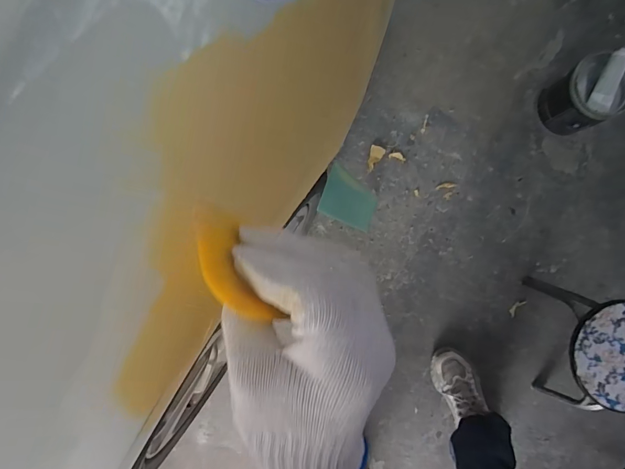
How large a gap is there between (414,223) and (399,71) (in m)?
0.405

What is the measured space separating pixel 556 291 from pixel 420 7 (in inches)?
31.68

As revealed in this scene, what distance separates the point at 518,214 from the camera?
3.013 ft

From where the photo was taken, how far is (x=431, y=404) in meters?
0.916

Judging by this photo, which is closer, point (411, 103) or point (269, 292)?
point (269, 292)

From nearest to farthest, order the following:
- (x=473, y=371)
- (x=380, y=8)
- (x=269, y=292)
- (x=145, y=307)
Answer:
1. (x=269, y=292)
2. (x=145, y=307)
3. (x=380, y=8)
4. (x=473, y=371)

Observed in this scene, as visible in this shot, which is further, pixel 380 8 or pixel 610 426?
pixel 610 426

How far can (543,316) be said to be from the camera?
0.912 meters

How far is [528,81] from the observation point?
3.001 feet

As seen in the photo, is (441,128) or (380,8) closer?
(380,8)

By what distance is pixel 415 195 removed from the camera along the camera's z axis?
0.936 metres

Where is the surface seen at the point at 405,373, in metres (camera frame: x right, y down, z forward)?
(0.247, 0.366, 0.931)

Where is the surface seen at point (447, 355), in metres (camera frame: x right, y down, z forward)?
(0.344, 0.307, 0.889)

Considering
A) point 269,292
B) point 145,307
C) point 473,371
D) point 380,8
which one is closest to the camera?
point 269,292

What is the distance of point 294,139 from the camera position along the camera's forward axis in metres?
0.295

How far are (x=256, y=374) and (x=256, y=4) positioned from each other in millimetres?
204

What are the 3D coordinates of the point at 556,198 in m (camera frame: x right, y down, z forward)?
(0.654, -0.098, 0.922)

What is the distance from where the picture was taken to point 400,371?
0.933 meters

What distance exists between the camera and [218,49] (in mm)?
201

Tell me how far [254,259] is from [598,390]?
2.857 feet

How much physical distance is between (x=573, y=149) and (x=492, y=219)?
0.287 meters

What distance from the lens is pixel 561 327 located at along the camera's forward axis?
89.8 centimetres

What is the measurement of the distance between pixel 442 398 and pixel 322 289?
922mm
